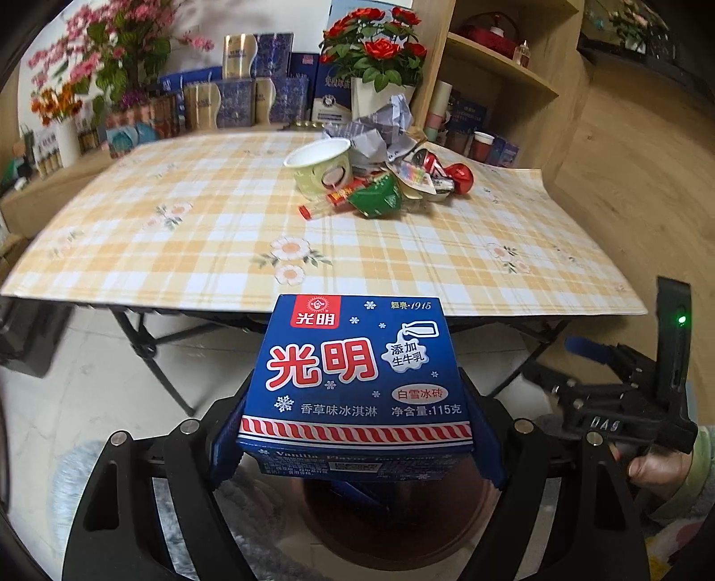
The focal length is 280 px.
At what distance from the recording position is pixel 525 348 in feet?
2.891

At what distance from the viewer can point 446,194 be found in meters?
0.390

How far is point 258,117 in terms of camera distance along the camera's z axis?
0.718 metres

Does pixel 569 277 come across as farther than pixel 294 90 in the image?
No

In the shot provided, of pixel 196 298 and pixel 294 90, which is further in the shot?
pixel 294 90

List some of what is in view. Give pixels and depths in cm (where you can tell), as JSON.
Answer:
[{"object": "yellow plaid cloth", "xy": [223, 237], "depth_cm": 26.0}, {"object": "green wrapper", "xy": [375, 199], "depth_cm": 30.0}, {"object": "pale green paper cup", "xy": [321, 168], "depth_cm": 28.8}, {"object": "wooden shelf", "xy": [505, 72]}, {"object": "round brown bin", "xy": [394, 524]}, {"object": "blue ice-cream carton", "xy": [353, 380], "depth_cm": 10.1}]

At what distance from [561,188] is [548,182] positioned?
5.1cm

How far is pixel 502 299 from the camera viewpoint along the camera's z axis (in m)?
0.267

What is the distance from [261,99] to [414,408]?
93.9 cm

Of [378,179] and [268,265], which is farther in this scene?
[378,179]

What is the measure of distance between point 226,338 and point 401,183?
2.119ft

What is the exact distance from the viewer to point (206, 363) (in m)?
0.658

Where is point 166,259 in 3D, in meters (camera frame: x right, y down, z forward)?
(-0.186, -0.037, 0.224)

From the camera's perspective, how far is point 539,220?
1.572 ft

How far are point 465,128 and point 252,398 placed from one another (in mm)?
1107

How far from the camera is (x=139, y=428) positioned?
47.9 cm

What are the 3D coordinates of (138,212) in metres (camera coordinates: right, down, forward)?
(-0.295, -0.115, 0.274)

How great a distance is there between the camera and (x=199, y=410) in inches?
22.26
